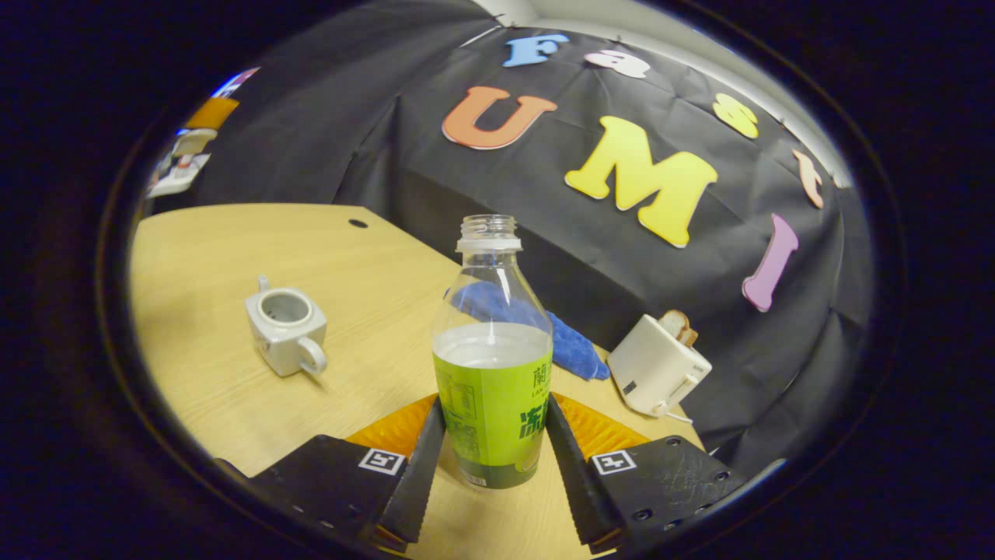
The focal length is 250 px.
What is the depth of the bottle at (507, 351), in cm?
11.7
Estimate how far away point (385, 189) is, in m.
0.76
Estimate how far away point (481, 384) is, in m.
0.10
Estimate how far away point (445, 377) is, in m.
0.11
